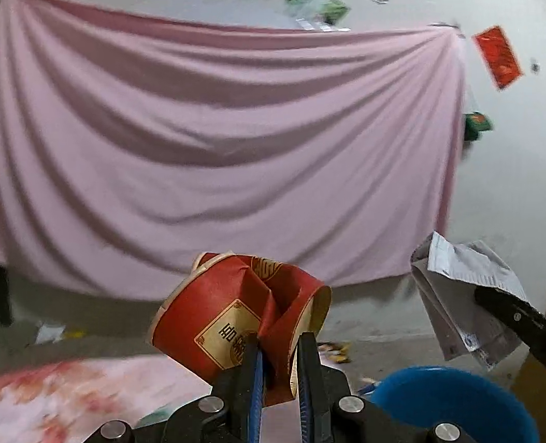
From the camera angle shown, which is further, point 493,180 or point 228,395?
point 493,180

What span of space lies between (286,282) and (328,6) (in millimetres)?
1233

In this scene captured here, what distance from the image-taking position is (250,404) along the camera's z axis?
0.244 ft

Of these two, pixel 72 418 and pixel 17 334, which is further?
pixel 17 334

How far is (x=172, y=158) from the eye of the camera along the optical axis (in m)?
0.961

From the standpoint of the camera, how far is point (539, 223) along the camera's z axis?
1.468 metres

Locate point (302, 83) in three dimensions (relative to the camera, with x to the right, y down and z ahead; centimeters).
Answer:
(9.7, -46.9, 99.9)

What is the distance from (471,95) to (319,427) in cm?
159.0

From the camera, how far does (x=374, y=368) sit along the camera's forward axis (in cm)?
113.2

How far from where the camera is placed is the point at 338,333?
129.0cm

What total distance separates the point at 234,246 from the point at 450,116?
39.54 inches

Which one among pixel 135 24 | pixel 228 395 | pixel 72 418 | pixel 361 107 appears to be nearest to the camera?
pixel 228 395

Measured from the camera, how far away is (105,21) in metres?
0.794

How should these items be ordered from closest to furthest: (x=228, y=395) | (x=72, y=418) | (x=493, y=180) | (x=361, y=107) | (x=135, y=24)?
(x=228, y=395) < (x=72, y=418) < (x=135, y=24) < (x=361, y=107) < (x=493, y=180)

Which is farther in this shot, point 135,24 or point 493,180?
point 493,180

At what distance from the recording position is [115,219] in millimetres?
904

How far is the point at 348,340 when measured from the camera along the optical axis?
4.299 feet

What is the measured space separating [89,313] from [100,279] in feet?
0.813

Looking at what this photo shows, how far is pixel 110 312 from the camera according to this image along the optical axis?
3.441ft

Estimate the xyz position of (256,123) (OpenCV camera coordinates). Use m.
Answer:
(-0.054, -0.319, 0.997)

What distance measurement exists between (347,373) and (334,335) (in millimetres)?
223

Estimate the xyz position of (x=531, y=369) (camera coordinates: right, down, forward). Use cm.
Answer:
(73.3, 38.7, 60.0)

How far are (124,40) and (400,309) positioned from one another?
154.1cm
